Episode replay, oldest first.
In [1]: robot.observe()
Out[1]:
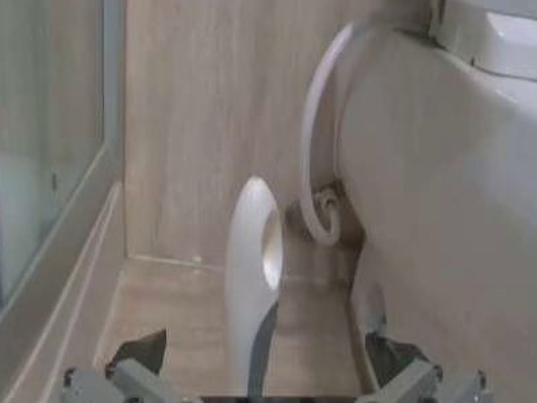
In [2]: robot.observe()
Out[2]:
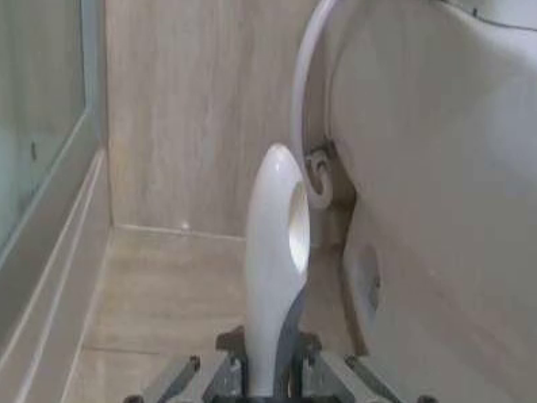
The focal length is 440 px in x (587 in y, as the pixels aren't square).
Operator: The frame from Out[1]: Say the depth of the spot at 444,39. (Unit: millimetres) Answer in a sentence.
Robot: Relative to the camera, the spot at 444,39 sits at a depth of 451 millimeters.
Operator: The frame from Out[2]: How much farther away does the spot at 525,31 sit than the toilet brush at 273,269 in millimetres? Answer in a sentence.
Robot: Along the depth axis, the spot at 525,31 lies beyond the toilet brush at 273,269 by 209 millimeters.
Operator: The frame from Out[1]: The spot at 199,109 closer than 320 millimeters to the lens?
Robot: No
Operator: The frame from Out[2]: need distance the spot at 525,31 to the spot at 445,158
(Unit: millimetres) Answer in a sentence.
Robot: A straight line from the spot at 525,31 to the spot at 445,158 would be 98 millimeters long.
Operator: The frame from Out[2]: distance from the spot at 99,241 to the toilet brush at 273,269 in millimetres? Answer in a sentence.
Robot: The 3D distance between the spot at 99,241 and the toilet brush at 273,269 comes to 564 millimeters.
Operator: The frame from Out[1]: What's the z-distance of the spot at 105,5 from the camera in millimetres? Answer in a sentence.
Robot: The spot at 105,5 is at a depth of 647 millimeters.
